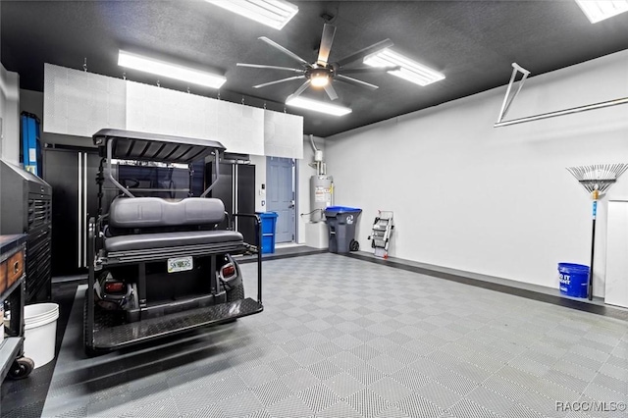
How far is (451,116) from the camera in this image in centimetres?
559

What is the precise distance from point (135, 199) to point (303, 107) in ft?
13.5

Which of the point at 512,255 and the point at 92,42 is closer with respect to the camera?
the point at 92,42

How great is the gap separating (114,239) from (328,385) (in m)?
1.83

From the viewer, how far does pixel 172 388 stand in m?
1.95

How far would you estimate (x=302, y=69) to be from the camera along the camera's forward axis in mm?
3951

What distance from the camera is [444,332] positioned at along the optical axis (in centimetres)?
282

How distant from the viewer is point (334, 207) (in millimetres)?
7461

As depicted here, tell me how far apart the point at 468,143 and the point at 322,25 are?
11.6 ft

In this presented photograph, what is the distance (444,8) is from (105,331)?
407 centimetres

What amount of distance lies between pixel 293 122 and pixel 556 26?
4301mm

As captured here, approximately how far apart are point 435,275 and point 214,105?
489cm

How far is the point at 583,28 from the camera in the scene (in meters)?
3.26

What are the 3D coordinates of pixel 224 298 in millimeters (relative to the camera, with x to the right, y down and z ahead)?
(-833, 833, 2709)

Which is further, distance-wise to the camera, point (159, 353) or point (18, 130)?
point (18, 130)

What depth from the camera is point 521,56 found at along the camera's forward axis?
388 centimetres

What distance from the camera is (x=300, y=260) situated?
20.6 ft

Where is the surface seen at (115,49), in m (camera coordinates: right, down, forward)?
(-2.56, -2.05, 3.76)

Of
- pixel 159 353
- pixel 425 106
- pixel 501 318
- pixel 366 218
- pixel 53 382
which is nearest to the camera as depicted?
pixel 53 382

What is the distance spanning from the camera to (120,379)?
6.73ft

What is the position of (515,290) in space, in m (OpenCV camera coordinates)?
(2.85, 1.16, 4.12)

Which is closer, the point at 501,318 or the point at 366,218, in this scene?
the point at 501,318

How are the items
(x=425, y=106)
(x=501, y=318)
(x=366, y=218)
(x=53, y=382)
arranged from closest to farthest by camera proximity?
(x=53, y=382) → (x=501, y=318) → (x=425, y=106) → (x=366, y=218)
